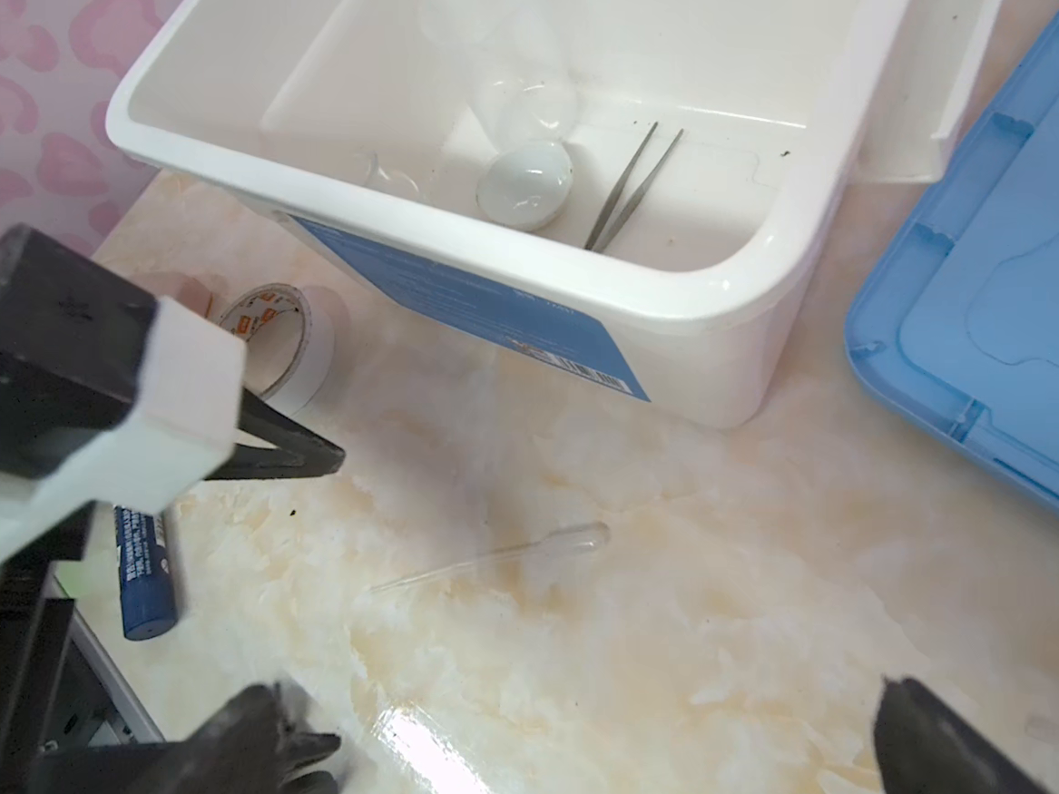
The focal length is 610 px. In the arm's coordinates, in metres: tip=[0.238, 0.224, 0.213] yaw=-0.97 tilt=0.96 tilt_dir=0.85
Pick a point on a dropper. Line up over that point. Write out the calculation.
Dropper: pixel (577, 540)
Spot straight below the gripper: (719, 694)
Error right in the image: about -0.066 m
Error up in the image: about 0.067 m
Image right, in the arm's axes = (cos(yaw), sin(yaw)) = (cos(-0.97), sin(-0.97)) = (0.565, -0.825)
Image up, in the arm's axes = (-sin(yaw), cos(yaw)) = (0.825, 0.565)
Move = error right * image right + error up * image up = -0.066 * (0.565, -0.825) + 0.067 * (0.825, 0.565) = (0.018, 0.092) m
Goal = tip + move = (0.238, 0.224) + (0.018, 0.092) = (0.256, 0.316) m
Length of the move = sqrt(0.018^2 + 0.092^2) = 0.094 m
Already lined up (within 0.02 m)? 0.094 >= 0.02, so no
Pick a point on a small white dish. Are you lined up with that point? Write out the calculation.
Small white dish: pixel (524, 186)
Spot straight below the gripper: (719, 694)
Error right in the image: about -0.094 m
Error up in the image: about 0.277 m
Image right, in the arm's axes = (cos(yaw), sin(yaw)) = (cos(-0.97), sin(-0.97)) = (0.565, -0.825)
Image up, in the arm's axes = (-sin(yaw), cos(yaw)) = (0.825, 0.565)
Move = error right * image right + error up * image up = -0.094 * (0.565, -0.825) + 0.277 * (0.825, 0.565) = (0.175, 0.234) m
Goal = tip + move = (0.238, 0.224) + (0.175, 0.234) = (0.413, 0.458) m
Length of the move = sqrt(0.175^2 + 0.234^2) = 0.292 m
Lined up (within 0.02 m)? 0.292 >= 0.02, so no
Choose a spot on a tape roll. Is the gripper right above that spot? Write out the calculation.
Tape roll: pixel (285, 336)
Spot straight below the gripper: (719, 694)
Error right in the image: about -0.283 m
Error up in the image: about 0.213 m
Image right, in the arm's axes = (cos(yaw), sin(yaw)) = (cos(-0.97), sin(-0.97)) = (0.565, -0.825)
Image up, in the arm's axes = (-sin(yaw), cos(yaw)) = (0.825, 0.565)
Move = error right * image right + error up * image up = -0.283 * (0.565, -0.825) + 0.213 * (0.825, 0.565) = (0.016, 0.354) m
Goal = tip + move = (0.238, 0.224) + (0.016, 0.354) = (0.254, 0.578) m
Length of the move = sqrt(0.016^2 + 0.354^2) = 0.354 m
Lined up (within 0.02 m)? 0.354 >= 0.02, so no
